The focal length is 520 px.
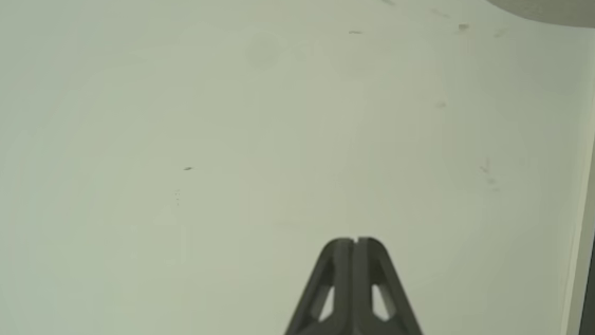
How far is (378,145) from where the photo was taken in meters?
0.64

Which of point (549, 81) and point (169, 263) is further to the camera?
point (169, 263)

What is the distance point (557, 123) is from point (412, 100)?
0.19 metres

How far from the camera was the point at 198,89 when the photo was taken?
2.057ft

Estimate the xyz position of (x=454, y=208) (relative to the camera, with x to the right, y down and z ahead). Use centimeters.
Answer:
(21.0, 5.3, 66.4)

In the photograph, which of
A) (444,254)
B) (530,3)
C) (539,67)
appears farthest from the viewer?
(444,254)

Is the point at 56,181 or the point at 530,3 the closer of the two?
the point at 530,3

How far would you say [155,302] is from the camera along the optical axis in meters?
0.71

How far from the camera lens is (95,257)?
2.272ft

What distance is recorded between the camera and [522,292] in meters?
0.70

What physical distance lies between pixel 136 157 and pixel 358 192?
272 millimetres

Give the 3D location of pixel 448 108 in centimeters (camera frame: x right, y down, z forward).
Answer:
(18.6, -7.4, 62.5)

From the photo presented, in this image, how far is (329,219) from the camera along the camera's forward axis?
67.3 centimetres

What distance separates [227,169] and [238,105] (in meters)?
0.08

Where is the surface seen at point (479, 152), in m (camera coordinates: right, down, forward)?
(0.233, -0.021, 0.640)

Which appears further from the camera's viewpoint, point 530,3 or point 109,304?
point 109,304

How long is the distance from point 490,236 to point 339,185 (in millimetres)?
224

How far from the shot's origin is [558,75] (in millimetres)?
610

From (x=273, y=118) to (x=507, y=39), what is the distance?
0.29 meters

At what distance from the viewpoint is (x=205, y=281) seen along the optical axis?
2.309ft

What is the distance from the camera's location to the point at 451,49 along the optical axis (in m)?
0.60

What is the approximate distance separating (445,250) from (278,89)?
0.31 m

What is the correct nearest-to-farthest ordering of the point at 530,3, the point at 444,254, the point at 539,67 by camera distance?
1. the point at 530,3
2. the point at 539,67
3. the point at 444,254
